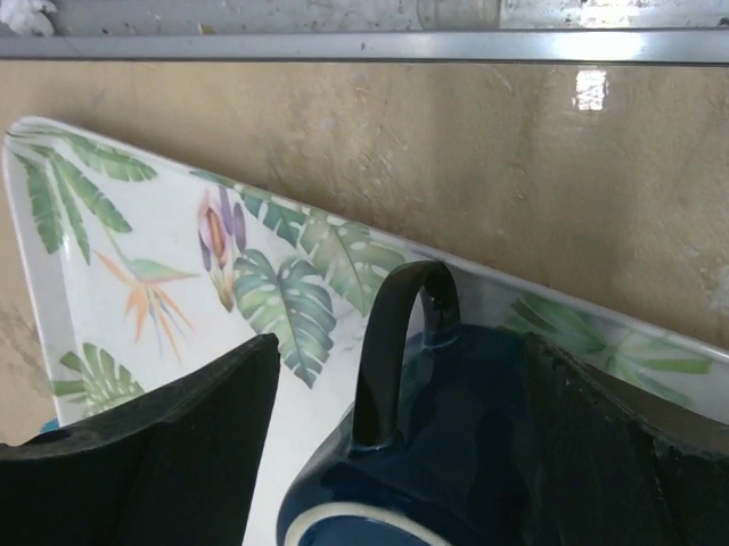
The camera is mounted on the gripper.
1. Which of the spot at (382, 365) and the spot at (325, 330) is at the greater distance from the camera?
The spot at (325, 330)
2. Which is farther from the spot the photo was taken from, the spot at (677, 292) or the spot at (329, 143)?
The spot at (329, 143)
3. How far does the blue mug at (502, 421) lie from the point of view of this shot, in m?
0.137 m
